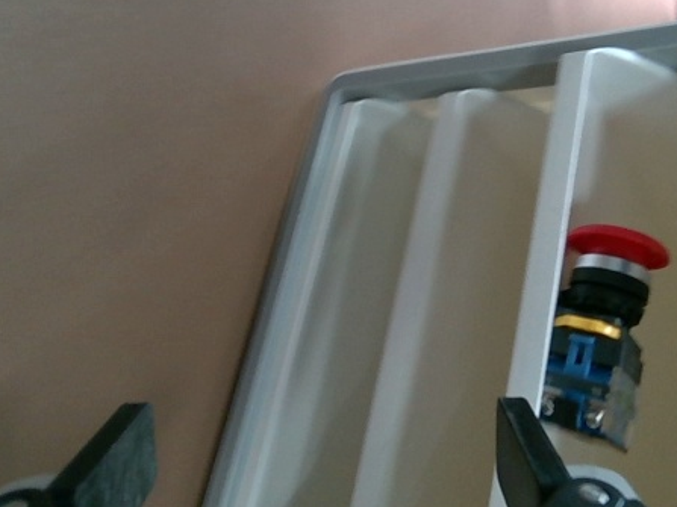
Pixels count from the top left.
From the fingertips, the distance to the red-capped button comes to 0.123 m.
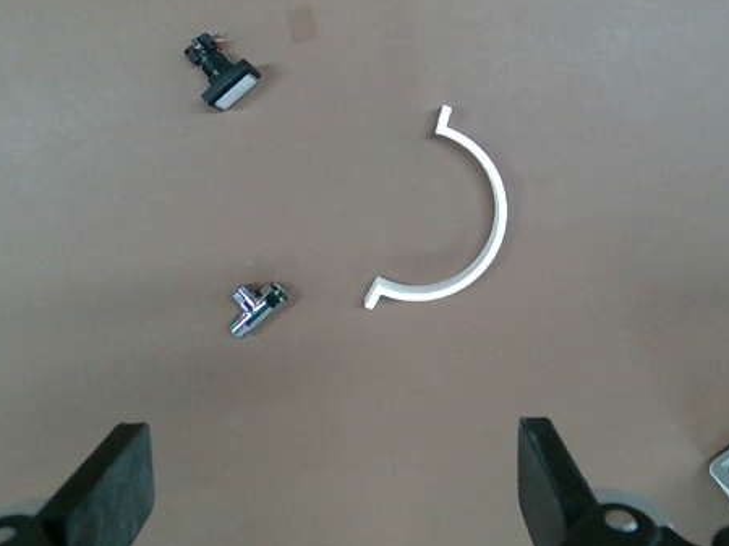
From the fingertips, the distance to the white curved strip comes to 0.403 m.
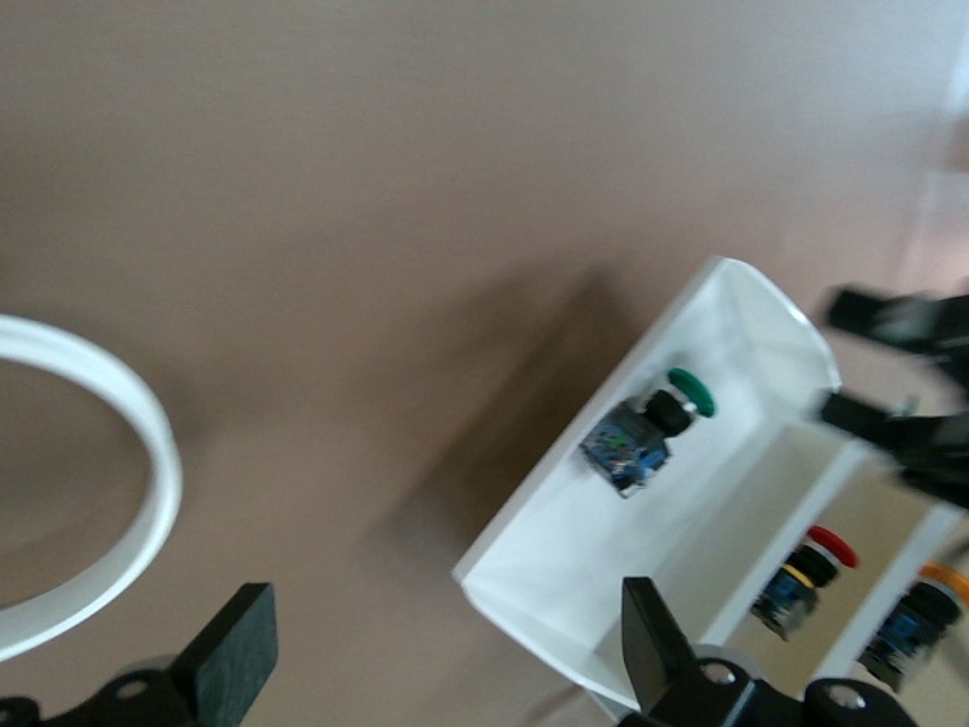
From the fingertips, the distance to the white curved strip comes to 0.194 m.
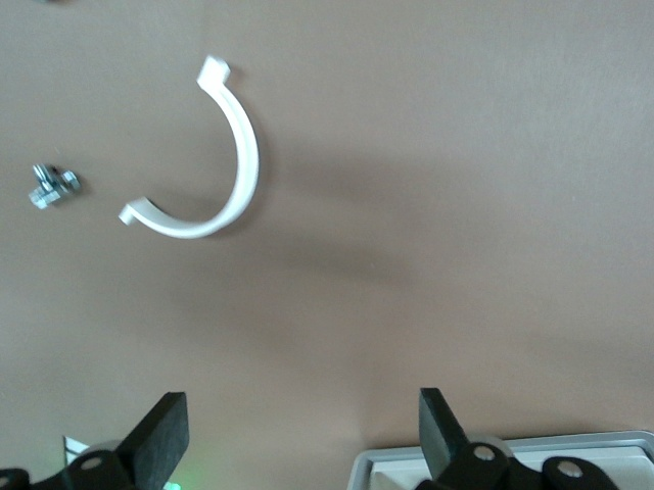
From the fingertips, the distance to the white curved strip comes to 0.299 m.
